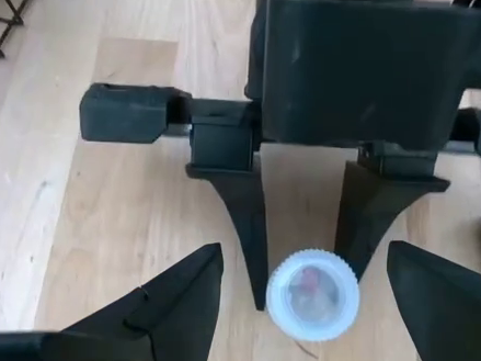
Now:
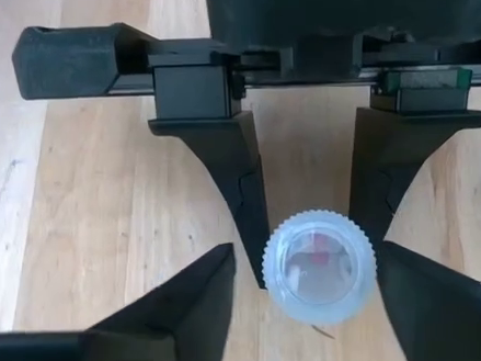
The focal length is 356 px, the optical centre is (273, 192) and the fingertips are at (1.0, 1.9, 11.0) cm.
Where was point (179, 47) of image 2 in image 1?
[213, 106]
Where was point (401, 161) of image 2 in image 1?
[382, 213]
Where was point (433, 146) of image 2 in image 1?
[405, 204]
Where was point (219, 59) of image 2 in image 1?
[247, 123]
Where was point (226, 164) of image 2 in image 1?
[242, 204]
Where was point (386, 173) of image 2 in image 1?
[368, 221]
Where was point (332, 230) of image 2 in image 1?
[326, 266]
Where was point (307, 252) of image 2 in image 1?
[305, 284]
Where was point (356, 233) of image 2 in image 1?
[345, 269]
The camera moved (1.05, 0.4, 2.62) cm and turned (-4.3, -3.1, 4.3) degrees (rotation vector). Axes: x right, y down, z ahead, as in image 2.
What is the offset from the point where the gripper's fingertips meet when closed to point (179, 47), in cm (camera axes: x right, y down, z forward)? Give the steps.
In image 1: (213, 106)
Lens distortion: small
Without the rotation = (213, 106) rotated by (4.3, 3.1, -4.3) degrees = (224, 82)
Shift in x = 224 - 179 = 45 px
Pixels from centre = 224 - 273 = -49 px
Depth = (focal length * move right - pixels from centre * move ahead) / shift = (356 * 1.05 - (-49) * 2.62) / 45 = (373.8 - (-128.38)) / 45 = 502.18 / 45 = 11.2 cm
Right of the camera = (x - centre x) * depth / focal length = (179 - 273) * 11.2 / 356 = -3.0 cm
Down from the camera = (y - centre y) * depth / focal length = (47 - 192) * 11.2 / 356 = -4.6 cm
From the fingertips = (right, down, depth) - fingertips = (-3.0, -4.6, 11.2) - (1.0, 1.9, 11.0) = (-4.0, -6.5, 0.2) cm
If I closed now, would that point be between the fingertips? no
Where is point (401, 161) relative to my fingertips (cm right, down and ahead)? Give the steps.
In image 1: (382, 213)
Lens distortion: small
Without the rotation = (382, 213) rotated by (4.3, 3.1, -4.3) degrees = (404, 177)
Shift in y = 177 - 161 = 16 px
Pixels from centre = 177 - 192 = -15 px
Depth = (focal length * move down - pixels from centre * move ahead) / shift = (356 * 0.4 - (-15) * 2.62) / 16 = (142.4 - (-39.3)) / 16 = 181.7 / 16 = 11.4 cm
Right of the camera = (x - centre x) * depth / focal length = (401 - 273) * 11.4 / 356 = 4.1 cm
Down from the camera = (y - centre y) * depth / focal length = (161 - 192) * 11.4 / 356 = -1.0 cm
From the fingertips = (right, down, depth) - fingertips = (4.1, -1.0, 11.4) - (1.0, 1.9, 11.0) = (3.1, -2.9, 0.4) cm
If I closed now, would that point be between the fingertips? no
